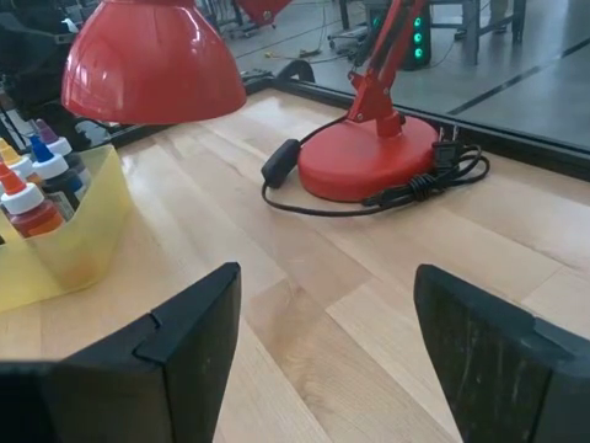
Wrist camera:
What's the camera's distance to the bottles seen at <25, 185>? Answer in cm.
31.8

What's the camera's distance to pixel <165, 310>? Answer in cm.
7.5

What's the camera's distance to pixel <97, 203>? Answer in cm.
37.4

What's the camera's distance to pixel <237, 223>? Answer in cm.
37.9

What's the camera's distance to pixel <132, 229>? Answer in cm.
41.4

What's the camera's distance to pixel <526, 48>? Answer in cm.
312.4

